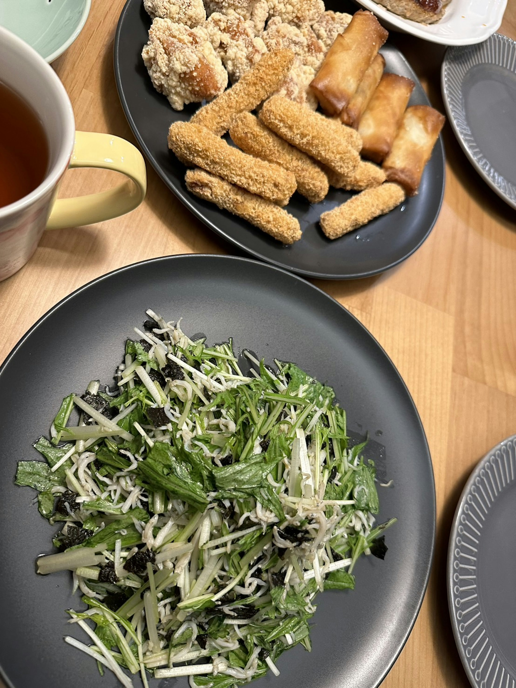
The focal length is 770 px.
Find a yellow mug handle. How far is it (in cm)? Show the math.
Pixel: (104, 199)
Edges: (63, 228), (128, 141)
Span in pixels = √((128 - 63)² + (228 - 141)²) = 109 px
True span ≈ 4.8 cm
Depth = focal length · true span / span in pixels = 770 · 4.8 / 109 = 33.9 cm
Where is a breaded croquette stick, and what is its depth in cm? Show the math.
Pixel: (230, 162)
Edges: (168, 131), (291, 193)
Span in pixels = √((291 - 168)² + (193 - 131)²) = 138 px
True span ≈ 7.8 cm
Depth = focal length · true span / span in pixels = 770 · 7.8 / 138 = 43.5 cm
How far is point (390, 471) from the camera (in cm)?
42.9
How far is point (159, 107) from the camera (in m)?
0.44
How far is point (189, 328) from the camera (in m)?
0.41
